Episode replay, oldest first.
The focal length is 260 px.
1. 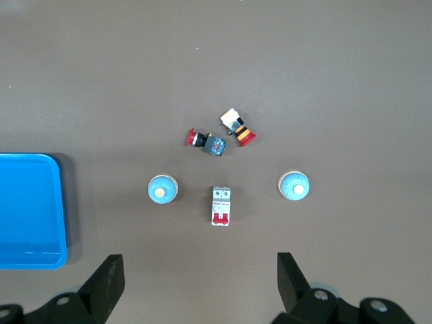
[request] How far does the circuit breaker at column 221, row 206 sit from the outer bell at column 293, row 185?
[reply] About 156 millimetres.
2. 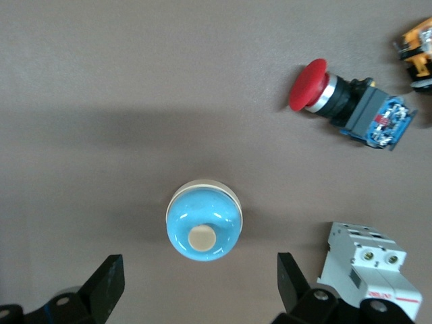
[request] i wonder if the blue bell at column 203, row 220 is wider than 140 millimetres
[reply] Nope.
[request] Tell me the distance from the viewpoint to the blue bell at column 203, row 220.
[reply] About 189 millimetres.
